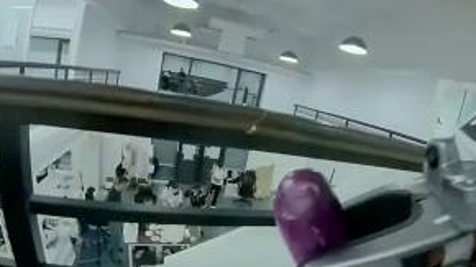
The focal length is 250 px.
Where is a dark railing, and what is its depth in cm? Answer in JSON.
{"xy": [155, 117], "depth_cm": 38.4}
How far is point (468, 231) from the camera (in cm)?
10.9
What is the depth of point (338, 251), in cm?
14.6
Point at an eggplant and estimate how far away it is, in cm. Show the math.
Position in the image: (309, 215)
Edge pixels: (277, 229), (337, 199)
Size in pixels = √((337 - 277)² + (229 - 199)²) = 67 px
Actual size ≈ 4.5 cm
Distance = focal length · actual size / size in pixels = 250 · 4.5 / 67 = 16.8 cm
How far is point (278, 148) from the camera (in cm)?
48.8
